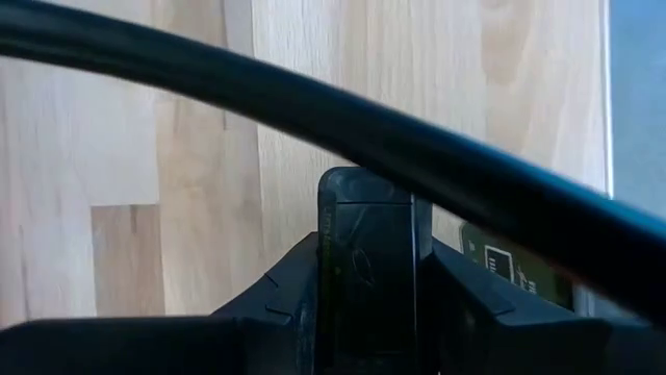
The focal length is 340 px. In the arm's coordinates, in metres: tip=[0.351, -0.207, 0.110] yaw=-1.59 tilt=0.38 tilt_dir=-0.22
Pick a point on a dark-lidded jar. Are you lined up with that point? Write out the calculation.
Dark-lidded jar: pixel (366, 259)
Spot straight below the gripper: (372, 246)
Offset right in the image ≈ -0.006 m
Offset up in the image ≈ 0.001 m
Image right, in the arm's axes = (cos(yaw), sin(yaw)) = (cos(-1.59), sin(-1.59)) = (-0.019, -1.000)
Image up, in the arm's axes = (-sin(yaw), cos(yaw)) = (1.000, -0.019)
Move = offset right · image right + offset up · image up = -0.006 · (-0.019, -1.000) + 0.001 · (1.000, -0.019) = (0.001, 0.006) m
Goal = tip + move = (0.351, -0.207) + (0.001, 0.006) = (0.352, -0.201) m
Distance to move = √(0.001² + 0.006²) = 0.006 m
Lined up (within 0.02 m)? 0.006 < 0.02, so yes
